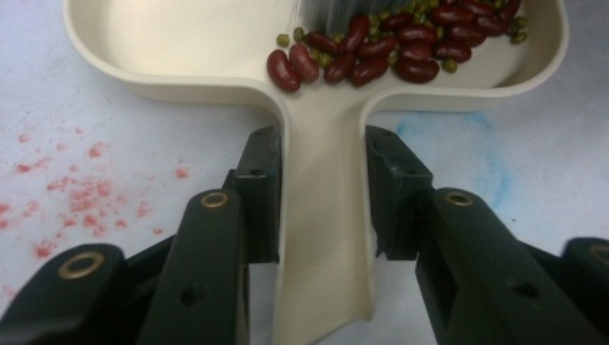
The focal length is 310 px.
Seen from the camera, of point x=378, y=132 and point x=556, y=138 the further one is point x=556, y=138.
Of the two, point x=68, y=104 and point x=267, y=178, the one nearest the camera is point x=267, y=178.
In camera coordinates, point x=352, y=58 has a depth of 106 millimetres.
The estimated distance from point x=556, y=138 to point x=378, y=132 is 80 millimetres.
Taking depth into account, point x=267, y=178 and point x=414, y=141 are 68 millimetres apart.
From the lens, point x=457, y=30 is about 108 millimetres away.
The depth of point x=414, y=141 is 116 millimetres.
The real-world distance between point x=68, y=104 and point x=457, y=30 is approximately 144 millimetres.
